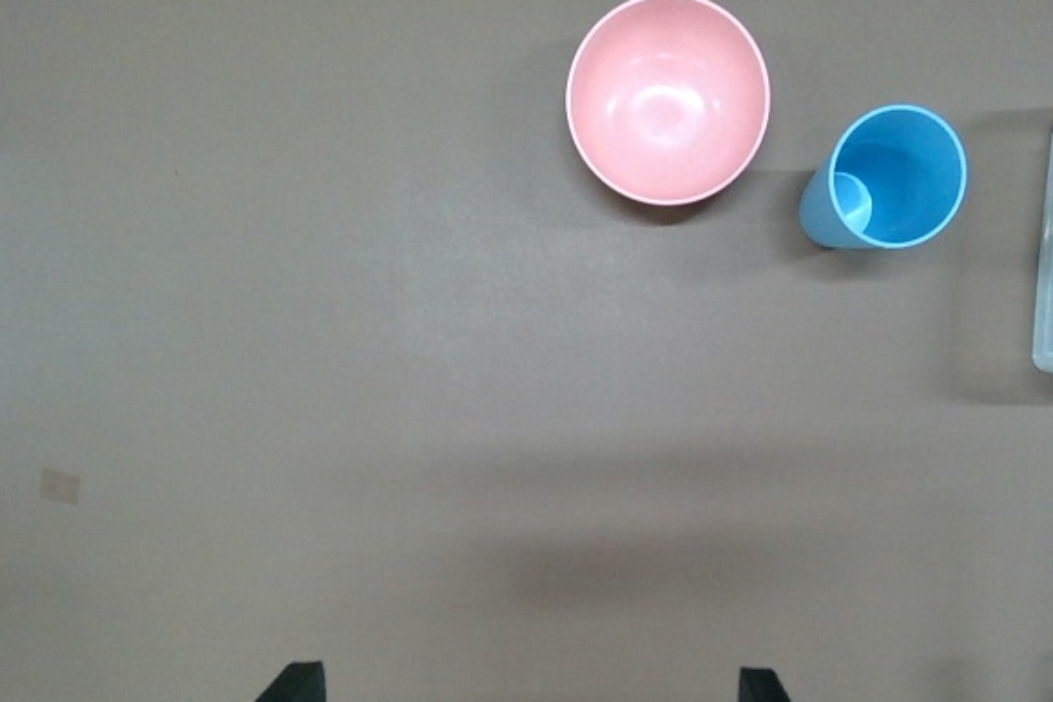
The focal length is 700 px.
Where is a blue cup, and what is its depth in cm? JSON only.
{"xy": [888, 189], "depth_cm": 48.7}
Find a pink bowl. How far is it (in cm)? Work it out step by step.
Position in the image: (666, 102)
Opposite edges: (566, 98), (769, 98)
Size in pixels = 769 - 566 = 203 px
Physical size ≈ 13.5 cm
Depth = focal length * physical size / size in pixels = 700 * 13.5 / 203 = 46.6 cm
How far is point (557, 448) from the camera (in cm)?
54.3
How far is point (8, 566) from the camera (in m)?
0.55
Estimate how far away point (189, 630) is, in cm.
56.0
